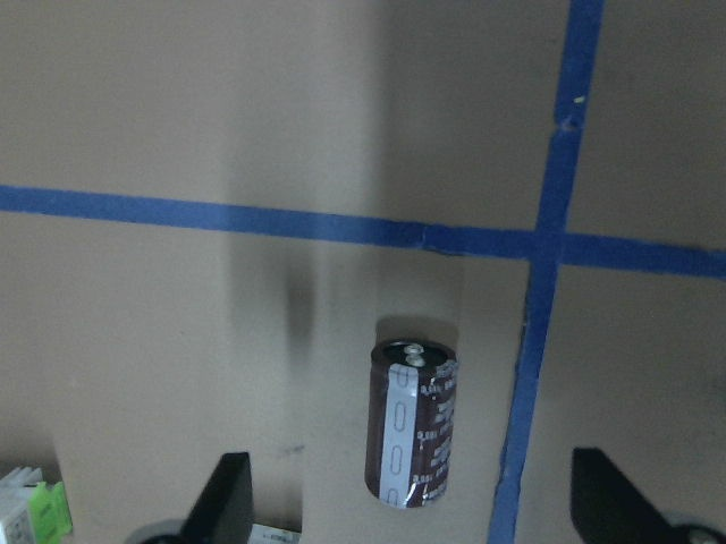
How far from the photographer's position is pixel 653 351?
0.185 meters

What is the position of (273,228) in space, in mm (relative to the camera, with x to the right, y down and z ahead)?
(-34, -15, 188)

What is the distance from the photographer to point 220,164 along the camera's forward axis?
0.185 meters

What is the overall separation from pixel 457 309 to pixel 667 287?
7.1cm

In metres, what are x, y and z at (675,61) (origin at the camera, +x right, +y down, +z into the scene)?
(0.095, -0.065, 0.162)

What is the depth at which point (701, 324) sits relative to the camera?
18.1cm

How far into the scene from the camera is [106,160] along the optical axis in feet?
0.620

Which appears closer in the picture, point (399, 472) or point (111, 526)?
point (399, 472)

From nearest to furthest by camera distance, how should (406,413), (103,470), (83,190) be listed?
(406,413) < (83,190) < (103,470)

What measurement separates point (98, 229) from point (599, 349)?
7.42 inches

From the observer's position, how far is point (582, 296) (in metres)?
0.183

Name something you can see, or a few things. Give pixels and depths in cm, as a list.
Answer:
- capacitor (413, 422): 16.8 cm

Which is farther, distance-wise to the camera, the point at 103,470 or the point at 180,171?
the point at 103,470

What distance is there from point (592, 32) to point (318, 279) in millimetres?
121

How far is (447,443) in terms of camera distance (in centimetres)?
18.0

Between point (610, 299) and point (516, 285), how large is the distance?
0.032 meters

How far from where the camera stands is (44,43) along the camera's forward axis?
18.1 centimetres

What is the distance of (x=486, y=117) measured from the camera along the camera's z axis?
172mm
